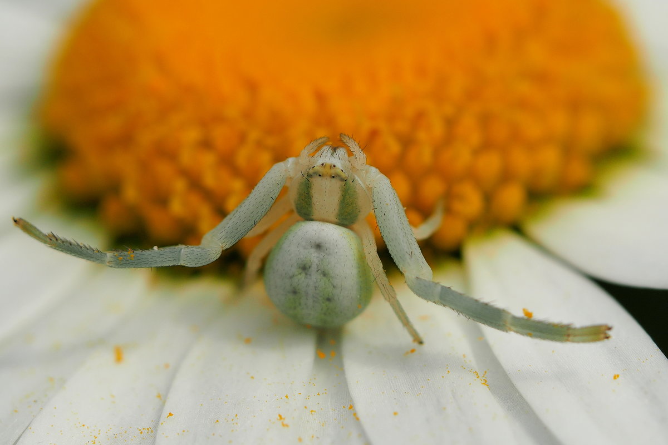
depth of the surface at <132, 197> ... 38 millimetres
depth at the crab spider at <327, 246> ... 31 millimetres
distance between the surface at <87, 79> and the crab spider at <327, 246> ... 16 millimetres
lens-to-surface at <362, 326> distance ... 34 millimetres
